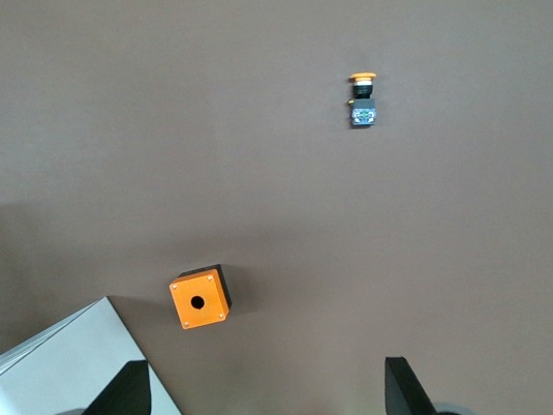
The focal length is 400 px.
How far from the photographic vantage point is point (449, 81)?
2.021ft

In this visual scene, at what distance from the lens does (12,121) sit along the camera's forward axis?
67.2 centimetres

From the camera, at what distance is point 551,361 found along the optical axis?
66.7 centimetres

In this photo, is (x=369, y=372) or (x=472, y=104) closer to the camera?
(x=472, y=104)

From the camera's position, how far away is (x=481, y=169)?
631mm

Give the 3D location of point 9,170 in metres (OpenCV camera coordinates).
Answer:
(-0.444, -0.062, 0.683)

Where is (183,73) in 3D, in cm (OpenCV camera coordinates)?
(-14.6, -21.0, 64.3)

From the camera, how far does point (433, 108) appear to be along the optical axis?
0.62m

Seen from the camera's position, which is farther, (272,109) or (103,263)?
(103,263)

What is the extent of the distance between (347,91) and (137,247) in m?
0.43

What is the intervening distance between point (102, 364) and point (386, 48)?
64.2 cm

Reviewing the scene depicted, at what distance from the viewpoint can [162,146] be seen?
26.03 inches

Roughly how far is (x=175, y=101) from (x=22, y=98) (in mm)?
250

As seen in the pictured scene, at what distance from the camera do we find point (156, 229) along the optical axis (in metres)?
0.68

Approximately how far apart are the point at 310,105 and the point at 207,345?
446 mm

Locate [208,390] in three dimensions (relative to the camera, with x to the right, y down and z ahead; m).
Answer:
(-0.123, 0.331, 0.715)

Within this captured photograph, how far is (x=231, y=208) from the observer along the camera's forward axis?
66.7cm

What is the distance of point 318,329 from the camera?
687 mm

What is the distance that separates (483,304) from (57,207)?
74.2 cm

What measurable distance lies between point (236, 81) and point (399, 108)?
261mm

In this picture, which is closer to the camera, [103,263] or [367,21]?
[367,21]
